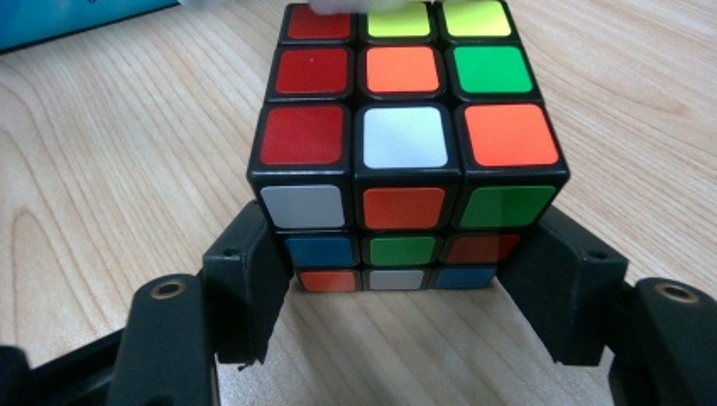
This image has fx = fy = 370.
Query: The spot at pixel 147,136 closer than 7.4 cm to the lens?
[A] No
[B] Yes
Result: [A]
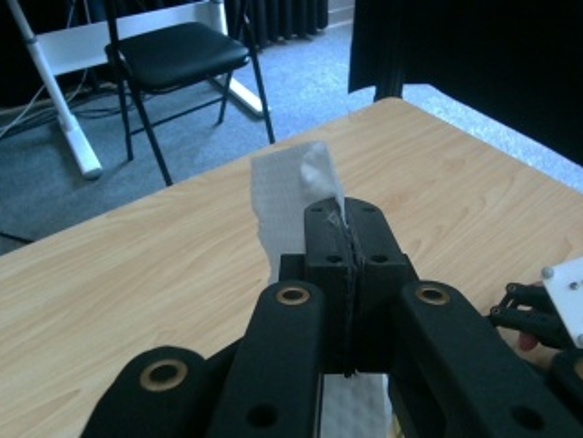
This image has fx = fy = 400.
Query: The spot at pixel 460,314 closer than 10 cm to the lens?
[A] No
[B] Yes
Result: [B]
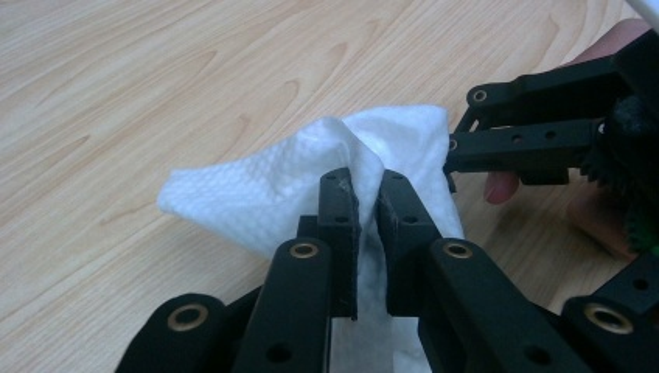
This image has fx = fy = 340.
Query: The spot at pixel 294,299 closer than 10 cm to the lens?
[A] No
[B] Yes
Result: [B]
